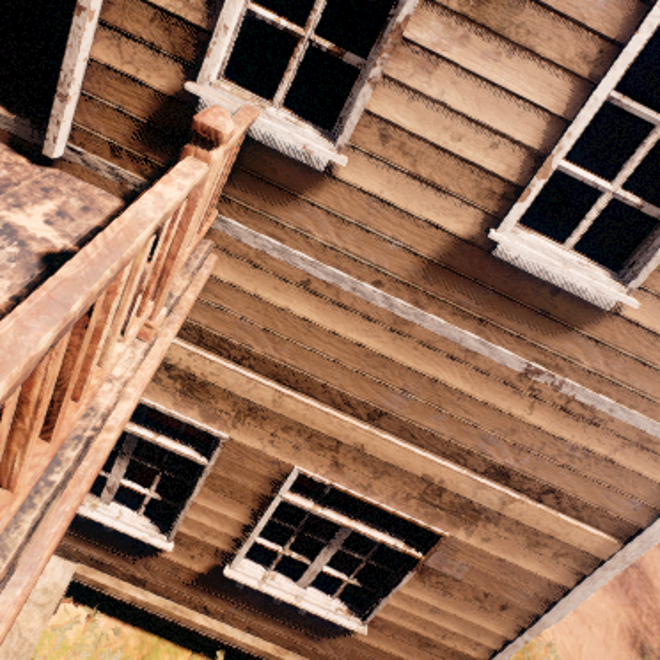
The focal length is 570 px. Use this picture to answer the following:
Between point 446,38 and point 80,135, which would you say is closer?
point 446,38

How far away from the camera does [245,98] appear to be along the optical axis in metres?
3.22

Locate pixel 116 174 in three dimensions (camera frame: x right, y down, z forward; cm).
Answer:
(-140, -101, 349)

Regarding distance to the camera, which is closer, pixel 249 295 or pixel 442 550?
pixel 249 295

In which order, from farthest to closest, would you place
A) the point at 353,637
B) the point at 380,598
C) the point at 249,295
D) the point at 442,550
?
the point at 353,637
the point at 380,598
the point at 442,550
the point at 249,295

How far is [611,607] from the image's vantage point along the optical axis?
35.2 ft

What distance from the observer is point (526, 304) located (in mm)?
3825

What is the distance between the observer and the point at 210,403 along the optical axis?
14.5 feet

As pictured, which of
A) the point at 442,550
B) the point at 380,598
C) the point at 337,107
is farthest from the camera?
the point at 337,107

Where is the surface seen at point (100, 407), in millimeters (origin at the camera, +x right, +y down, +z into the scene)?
(-923, 300, 2206)

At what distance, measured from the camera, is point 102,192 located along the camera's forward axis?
3.52m

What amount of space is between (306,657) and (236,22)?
19.3 ft

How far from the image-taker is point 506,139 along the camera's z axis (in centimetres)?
330

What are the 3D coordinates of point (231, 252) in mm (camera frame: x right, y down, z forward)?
(-678, -531, 3741)

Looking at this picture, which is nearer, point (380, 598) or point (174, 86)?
point (174, 86)

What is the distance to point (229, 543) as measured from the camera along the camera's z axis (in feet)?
17.3

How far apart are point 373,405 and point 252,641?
3.20 metres

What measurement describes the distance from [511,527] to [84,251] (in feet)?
14.6

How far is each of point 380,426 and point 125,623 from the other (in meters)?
3.86

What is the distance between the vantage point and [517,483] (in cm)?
466

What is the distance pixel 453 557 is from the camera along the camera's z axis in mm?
5148

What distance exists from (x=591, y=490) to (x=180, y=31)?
433 centimetres

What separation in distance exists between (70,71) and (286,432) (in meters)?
2.96
